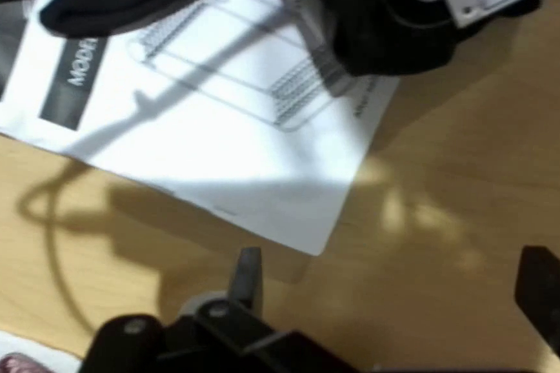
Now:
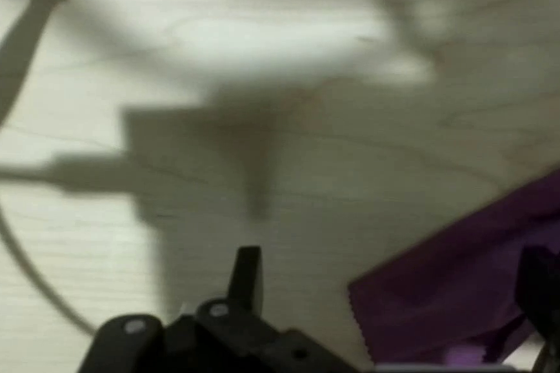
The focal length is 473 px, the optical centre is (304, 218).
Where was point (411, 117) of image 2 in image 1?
out of view
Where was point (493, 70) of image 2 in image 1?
out of view
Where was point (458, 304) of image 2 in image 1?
out of view
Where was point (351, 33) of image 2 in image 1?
out of view
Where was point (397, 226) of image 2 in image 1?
out of view
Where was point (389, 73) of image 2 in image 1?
out of view
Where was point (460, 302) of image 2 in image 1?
out of view
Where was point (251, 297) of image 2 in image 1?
on the gripper
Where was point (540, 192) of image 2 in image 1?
out of view
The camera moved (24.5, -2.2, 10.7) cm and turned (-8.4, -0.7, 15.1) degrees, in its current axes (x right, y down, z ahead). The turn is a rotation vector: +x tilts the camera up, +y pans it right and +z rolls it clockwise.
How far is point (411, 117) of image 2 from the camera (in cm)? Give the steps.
In image 1: out of view, so can't triangulate
Depth by eye ~ 16.1 cm
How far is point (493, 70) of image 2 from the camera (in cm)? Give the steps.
In image 1: out of view, so can't triangulate
Depth by eye ~ 15.5 cm
